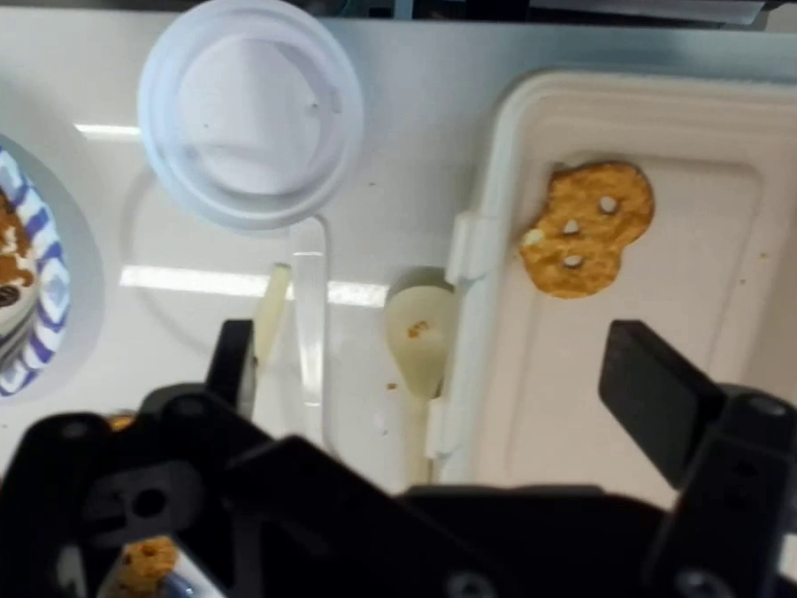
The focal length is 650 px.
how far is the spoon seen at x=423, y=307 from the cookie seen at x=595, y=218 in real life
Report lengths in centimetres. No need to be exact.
8
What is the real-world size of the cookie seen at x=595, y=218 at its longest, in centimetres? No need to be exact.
6
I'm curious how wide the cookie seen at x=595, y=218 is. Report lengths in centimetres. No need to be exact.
4
